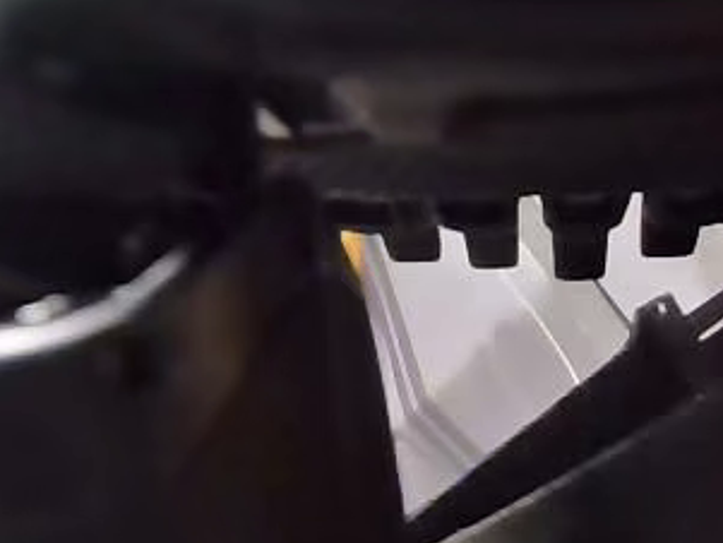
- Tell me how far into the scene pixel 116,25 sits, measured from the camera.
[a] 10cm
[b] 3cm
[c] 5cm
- c
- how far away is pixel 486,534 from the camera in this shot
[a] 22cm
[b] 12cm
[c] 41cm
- b
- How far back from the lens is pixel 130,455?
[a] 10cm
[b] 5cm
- b
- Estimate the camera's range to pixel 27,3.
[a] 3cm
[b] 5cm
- b
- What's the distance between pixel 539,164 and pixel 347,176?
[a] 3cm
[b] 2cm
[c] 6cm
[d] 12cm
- b
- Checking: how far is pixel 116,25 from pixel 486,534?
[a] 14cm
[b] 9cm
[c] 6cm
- b
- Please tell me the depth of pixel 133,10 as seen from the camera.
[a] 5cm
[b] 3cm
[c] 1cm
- a
